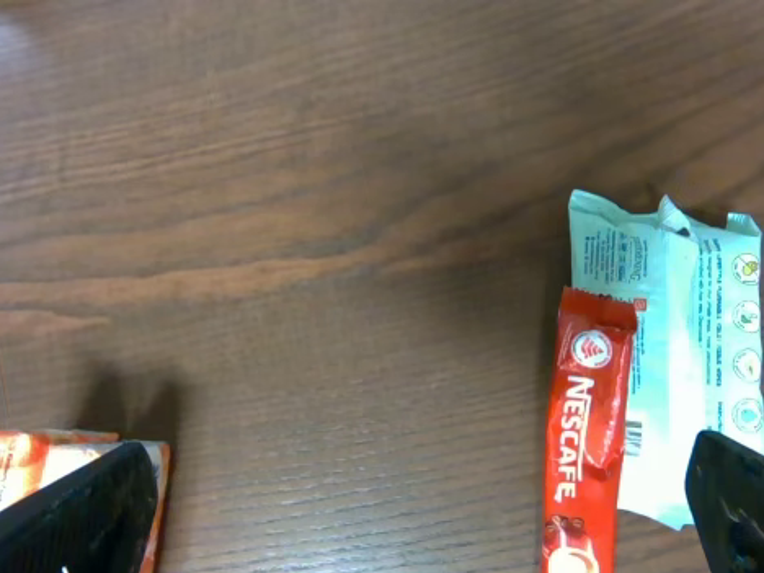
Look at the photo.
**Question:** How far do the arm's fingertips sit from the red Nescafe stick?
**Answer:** 125mm

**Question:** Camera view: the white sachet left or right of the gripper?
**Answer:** right

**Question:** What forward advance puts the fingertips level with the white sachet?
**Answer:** 102mm

